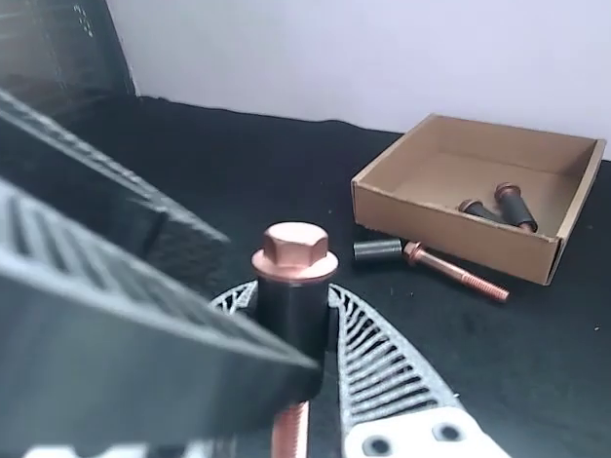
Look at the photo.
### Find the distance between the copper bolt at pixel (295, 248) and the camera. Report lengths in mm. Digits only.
106

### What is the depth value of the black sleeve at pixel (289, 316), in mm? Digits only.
112

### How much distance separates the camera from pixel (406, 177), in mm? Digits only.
408

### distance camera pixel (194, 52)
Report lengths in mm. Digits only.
610

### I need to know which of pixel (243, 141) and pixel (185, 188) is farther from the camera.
pixel (243, 141)

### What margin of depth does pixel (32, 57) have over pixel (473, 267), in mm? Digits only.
302

